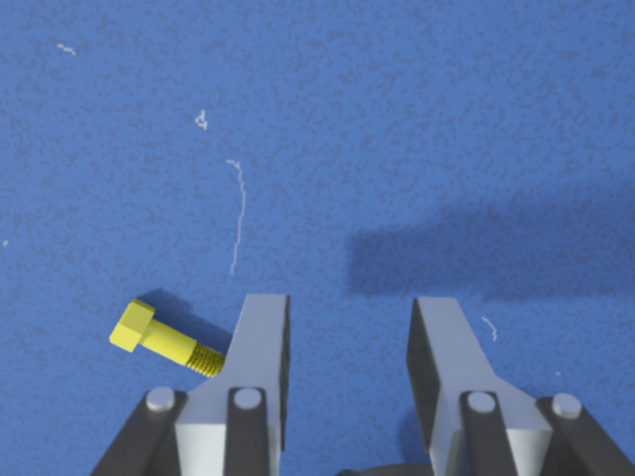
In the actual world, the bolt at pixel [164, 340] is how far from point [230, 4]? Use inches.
~3.6 inches

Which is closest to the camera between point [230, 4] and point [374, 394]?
point [230, 4]

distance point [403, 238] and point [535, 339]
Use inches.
~2.1 inches

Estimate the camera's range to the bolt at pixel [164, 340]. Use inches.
~6.2 inches

